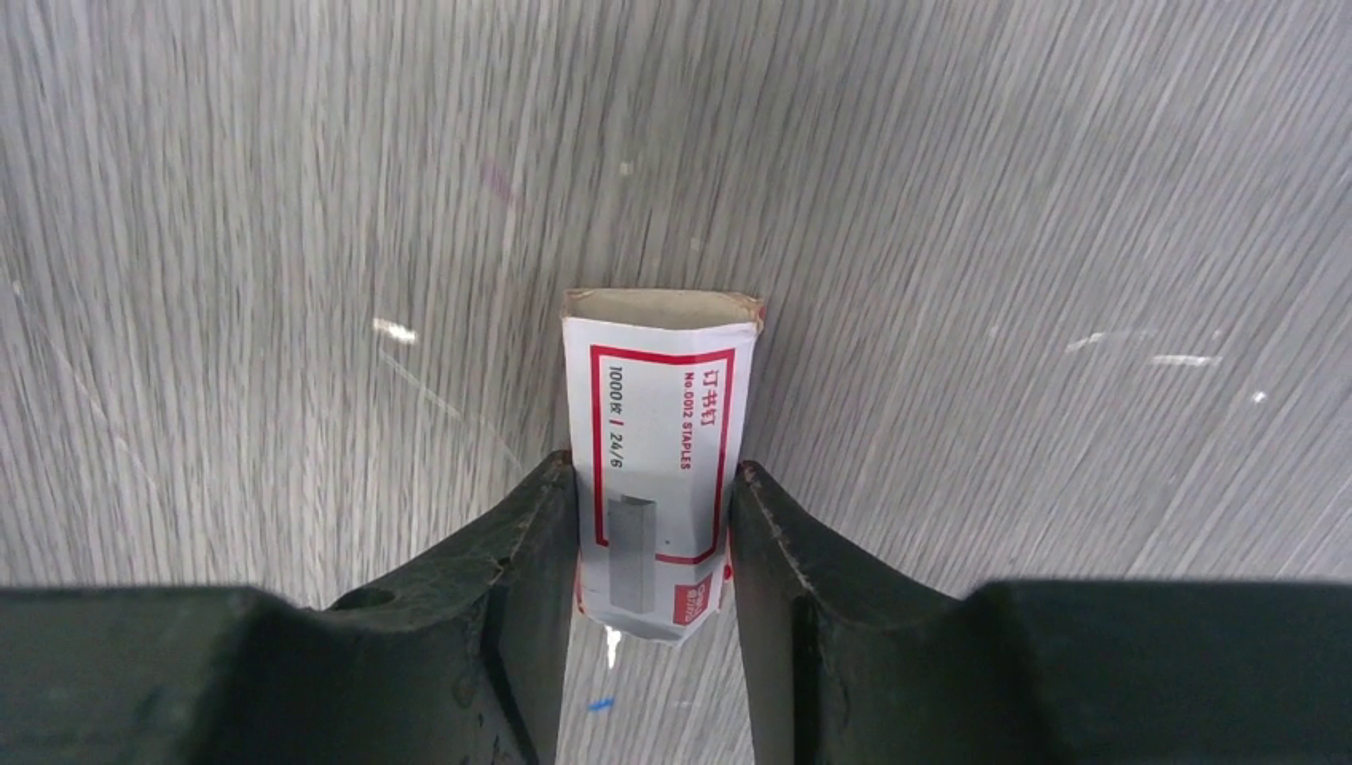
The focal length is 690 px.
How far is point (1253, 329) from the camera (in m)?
0.15
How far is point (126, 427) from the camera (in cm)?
13.6
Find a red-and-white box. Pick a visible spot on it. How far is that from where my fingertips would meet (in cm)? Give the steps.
Where the fingertips would meet: at (653, 475), depth ~ 14.9 cm
Red-and-white box: at (659, 343), depth ~ 11.8 cm
Forward = object depth - fingertip depth = 11.8 - 14.9 = -3.1 cm
Right of the fingertips ~ 0.2 cm
Down from the fingertips ~ -2.6 cm
Distance = sqrt(forward**2 + right**2 + down**2) = sqrt((-3.1)**2 + 0.2**2 + (-2.6)**2) = 4.1 cm
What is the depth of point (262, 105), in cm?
11.3
